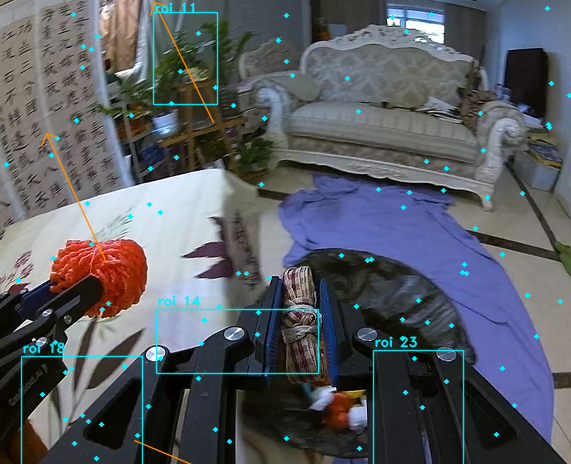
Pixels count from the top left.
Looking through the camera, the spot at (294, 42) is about 3.59m away.
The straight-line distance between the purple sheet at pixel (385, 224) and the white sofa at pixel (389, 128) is 0.59m.
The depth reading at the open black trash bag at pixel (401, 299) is 0.32m.
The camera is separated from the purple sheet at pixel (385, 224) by 1.28m.
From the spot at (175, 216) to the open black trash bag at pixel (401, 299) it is 0.35m.
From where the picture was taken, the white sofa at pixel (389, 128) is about 1.35m away.
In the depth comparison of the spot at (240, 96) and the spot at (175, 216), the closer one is the spot at (175, 216).
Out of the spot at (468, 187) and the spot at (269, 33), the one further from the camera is the spot at (269, 33).
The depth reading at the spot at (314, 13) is 3.84m.
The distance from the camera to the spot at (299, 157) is 1.77m.
